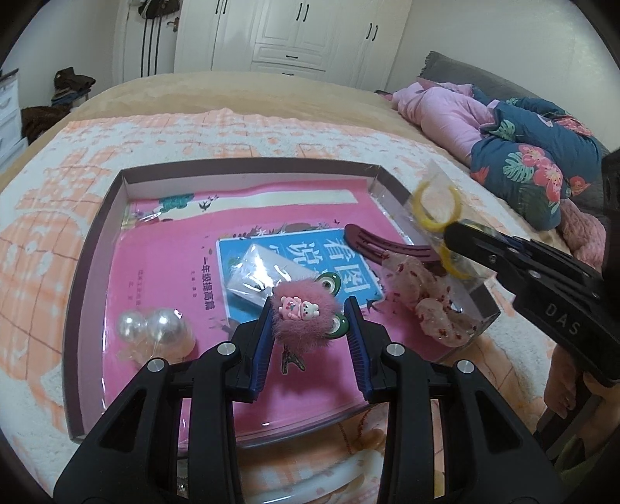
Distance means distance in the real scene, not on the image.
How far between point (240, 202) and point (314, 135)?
0.234m

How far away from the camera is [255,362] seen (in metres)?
0.075

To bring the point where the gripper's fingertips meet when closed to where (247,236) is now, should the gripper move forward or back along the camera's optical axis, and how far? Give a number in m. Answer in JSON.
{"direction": "forward", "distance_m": 0.069}

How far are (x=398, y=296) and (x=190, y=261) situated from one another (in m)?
0.158

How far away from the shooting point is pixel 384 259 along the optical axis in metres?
0.169

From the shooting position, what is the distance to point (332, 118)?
1.827 ft

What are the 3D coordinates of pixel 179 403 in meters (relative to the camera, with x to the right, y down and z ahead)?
(-0.046, 0.055, 0.061)

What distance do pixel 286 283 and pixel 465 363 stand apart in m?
0.088

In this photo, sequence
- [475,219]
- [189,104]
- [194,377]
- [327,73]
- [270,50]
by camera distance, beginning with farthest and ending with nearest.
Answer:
1. [327,73]
2. [270,50]
3. [189,104]
4. [475,219]
5. [194,377]

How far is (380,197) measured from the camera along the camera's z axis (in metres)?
0.289

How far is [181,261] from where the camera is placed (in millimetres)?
165

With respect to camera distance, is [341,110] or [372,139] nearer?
[372,139]

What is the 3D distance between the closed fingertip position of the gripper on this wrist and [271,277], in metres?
0.039

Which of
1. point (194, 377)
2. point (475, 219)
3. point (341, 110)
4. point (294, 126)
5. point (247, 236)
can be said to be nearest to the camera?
point (194, 377)

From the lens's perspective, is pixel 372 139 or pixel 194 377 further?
pixel 372 139

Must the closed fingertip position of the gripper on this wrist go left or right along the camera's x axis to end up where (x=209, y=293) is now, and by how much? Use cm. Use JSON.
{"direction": "left", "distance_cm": 6.9}

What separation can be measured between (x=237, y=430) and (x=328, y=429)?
5.2 centimetres

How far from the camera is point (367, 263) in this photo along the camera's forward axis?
208mm

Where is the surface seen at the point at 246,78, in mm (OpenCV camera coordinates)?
(-296, -788, 890)

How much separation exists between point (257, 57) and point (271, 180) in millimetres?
2425

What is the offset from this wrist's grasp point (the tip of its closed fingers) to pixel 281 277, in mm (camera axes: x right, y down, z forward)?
(-18, -15, 29)

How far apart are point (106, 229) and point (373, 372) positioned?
20.5 centimetres

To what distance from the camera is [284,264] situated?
0.165 m

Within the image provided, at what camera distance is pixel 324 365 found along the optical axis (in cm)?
13.7

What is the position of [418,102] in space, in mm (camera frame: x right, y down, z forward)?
(441, -585, 766)

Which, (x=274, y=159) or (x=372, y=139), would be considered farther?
(x=372, y=139)

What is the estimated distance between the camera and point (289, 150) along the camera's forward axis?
1.082 feet
